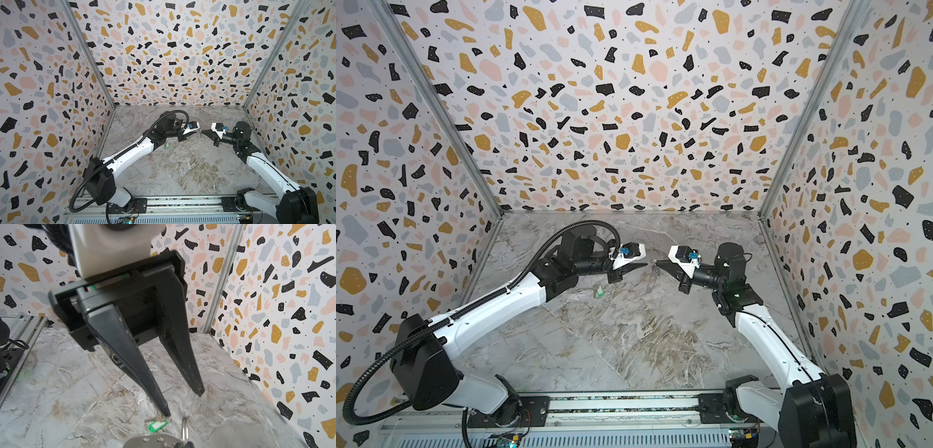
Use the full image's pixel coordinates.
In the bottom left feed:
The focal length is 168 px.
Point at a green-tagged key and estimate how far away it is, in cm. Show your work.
Pixel: (155, 426)
Edge pixels: (149, 430), (167, 420)
Span in the image = sqrt((167 - 149)^2 + (430 - 420)^2) = 21 px
Actual span: about 4.9 cm
Distance from the camera = focal length * actual span / span in the image = 168 * 4.9 / 21 = 39.2 cm
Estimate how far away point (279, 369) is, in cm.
58.3
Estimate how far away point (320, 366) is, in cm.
47.4
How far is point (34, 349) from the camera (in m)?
0.51
